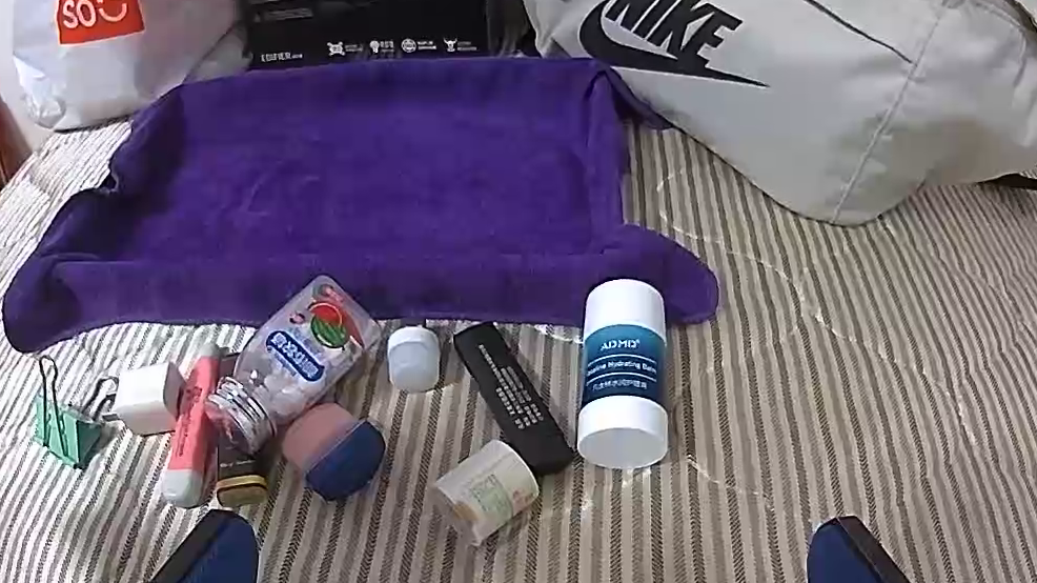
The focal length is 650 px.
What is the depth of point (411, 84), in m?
0.422
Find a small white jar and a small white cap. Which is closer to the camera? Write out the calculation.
Small white jar: at (487, 490), depth ≈ 22.8 cm
Small white cap: at (413, 356), depth ≈ 27.6 cm
Depths: 22.8 < 27.6
Closer: small white jar
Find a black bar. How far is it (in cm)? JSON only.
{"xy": [513, 398], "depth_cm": 27.2}
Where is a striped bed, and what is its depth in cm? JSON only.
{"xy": [890, 375], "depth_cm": 28.7}
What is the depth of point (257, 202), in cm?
37.2
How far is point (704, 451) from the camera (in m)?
0.266
